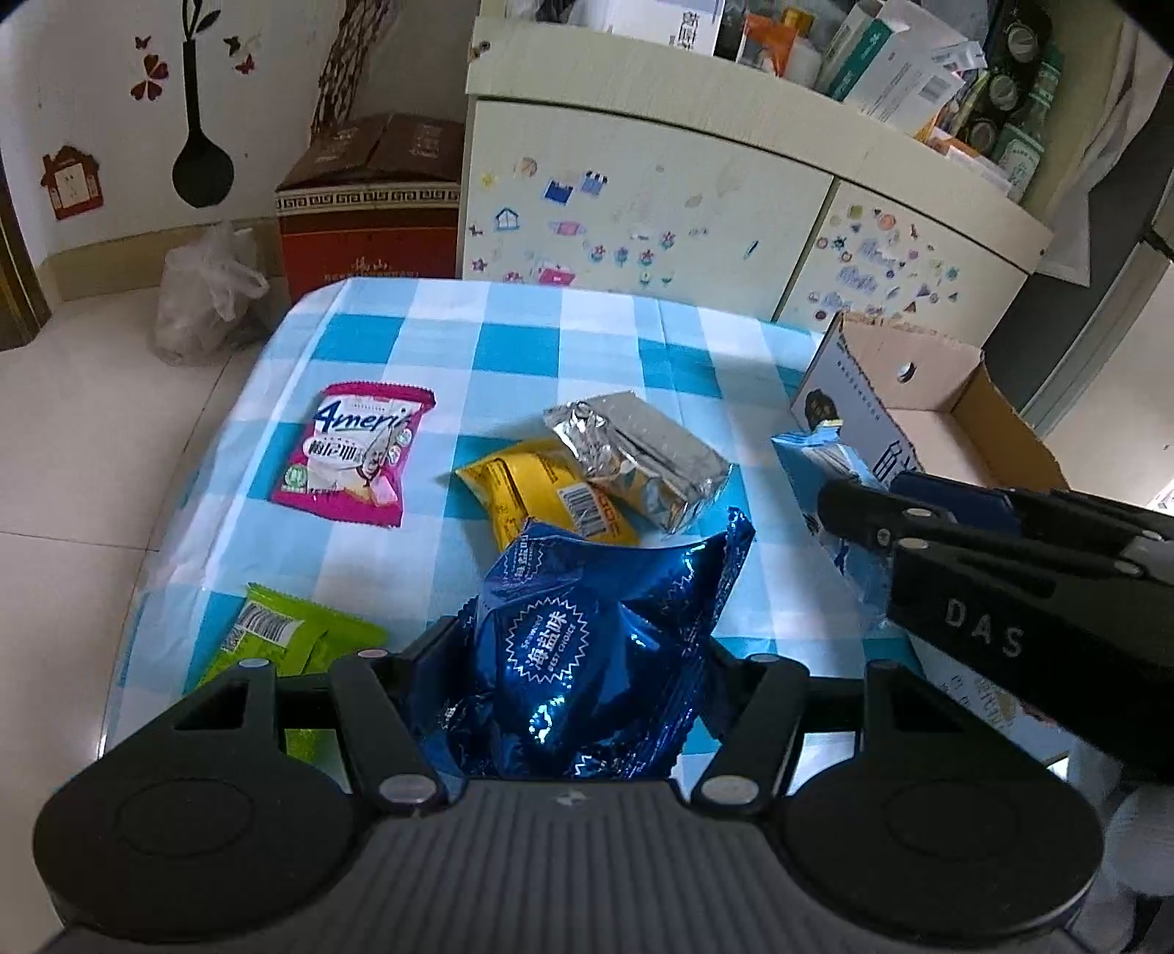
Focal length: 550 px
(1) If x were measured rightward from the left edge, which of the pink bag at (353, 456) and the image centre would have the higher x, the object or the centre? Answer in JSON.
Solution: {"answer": "the centre"}
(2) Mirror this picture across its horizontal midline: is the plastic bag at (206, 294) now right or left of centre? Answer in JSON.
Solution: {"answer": "left"}
